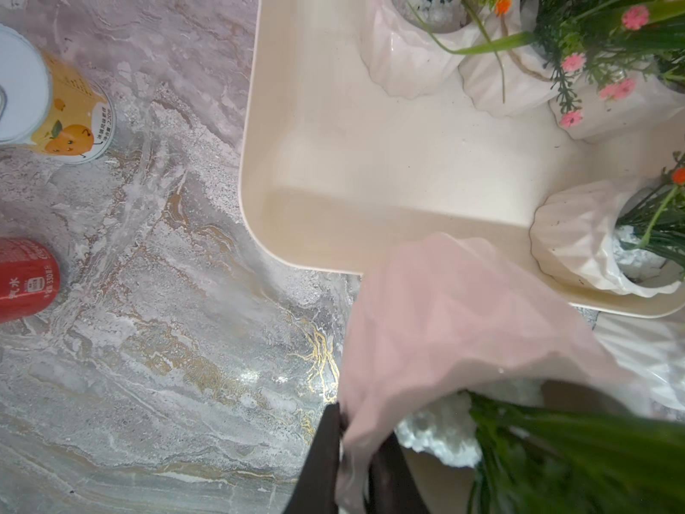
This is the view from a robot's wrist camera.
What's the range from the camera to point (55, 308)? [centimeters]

roughly 27.7 cm

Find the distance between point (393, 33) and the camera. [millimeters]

roughly 197 mm

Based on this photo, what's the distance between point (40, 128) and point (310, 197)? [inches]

roughly 7.6 in

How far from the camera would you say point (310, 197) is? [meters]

roughly 0.271 m

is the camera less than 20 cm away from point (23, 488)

no

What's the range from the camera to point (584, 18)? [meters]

roughly 0.153 m

